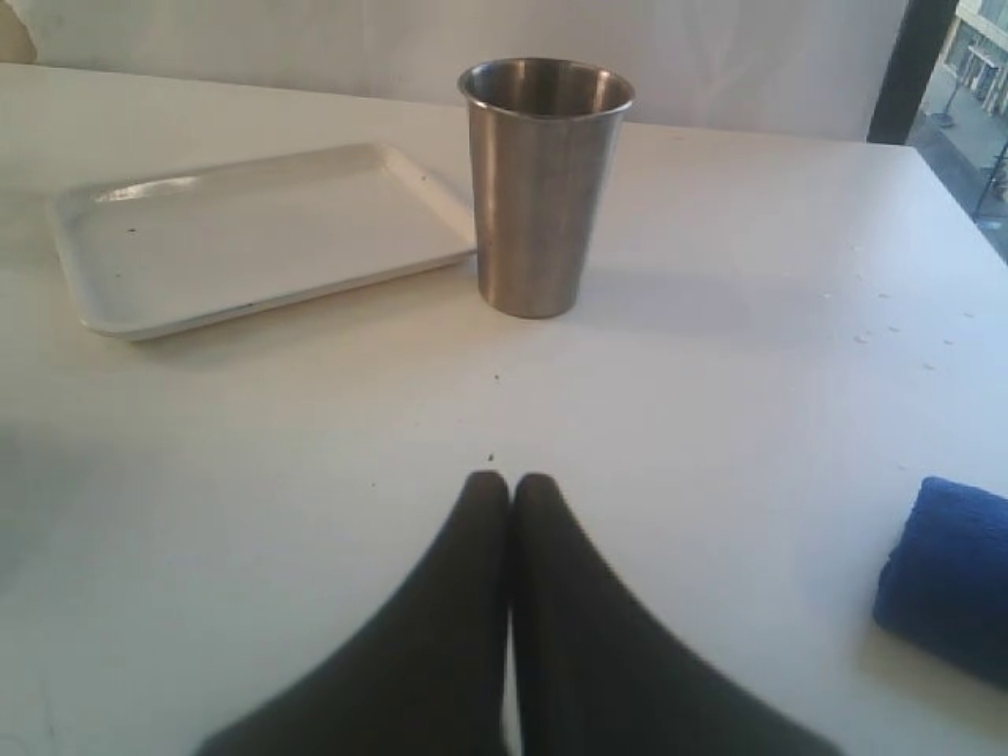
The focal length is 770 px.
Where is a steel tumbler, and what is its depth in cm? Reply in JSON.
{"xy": [539, 180], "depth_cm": 38.2}
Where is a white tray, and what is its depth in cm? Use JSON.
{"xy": [252, 232], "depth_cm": 52.5}
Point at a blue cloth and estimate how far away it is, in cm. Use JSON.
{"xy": [947, 575], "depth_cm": 27.0}
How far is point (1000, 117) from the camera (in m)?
2.548
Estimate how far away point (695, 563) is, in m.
0.318
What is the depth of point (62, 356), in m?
0.411
